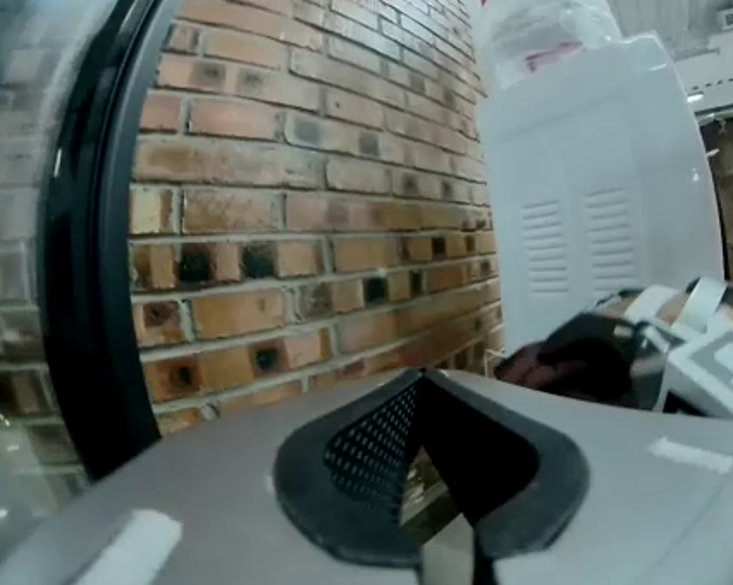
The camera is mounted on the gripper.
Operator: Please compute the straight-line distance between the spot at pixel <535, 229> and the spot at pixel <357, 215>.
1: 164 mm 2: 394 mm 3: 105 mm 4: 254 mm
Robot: 4
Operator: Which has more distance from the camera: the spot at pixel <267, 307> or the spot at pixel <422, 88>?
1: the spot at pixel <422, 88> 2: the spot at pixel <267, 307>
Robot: 1
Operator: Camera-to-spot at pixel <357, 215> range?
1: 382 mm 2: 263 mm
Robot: 1
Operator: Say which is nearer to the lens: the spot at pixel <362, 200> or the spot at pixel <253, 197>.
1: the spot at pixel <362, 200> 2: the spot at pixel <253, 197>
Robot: 2
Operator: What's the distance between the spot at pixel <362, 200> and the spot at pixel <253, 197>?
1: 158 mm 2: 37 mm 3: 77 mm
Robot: 1
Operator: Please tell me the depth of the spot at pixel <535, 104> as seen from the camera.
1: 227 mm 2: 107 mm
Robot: 1
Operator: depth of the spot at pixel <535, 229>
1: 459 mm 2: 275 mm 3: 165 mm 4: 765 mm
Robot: 2
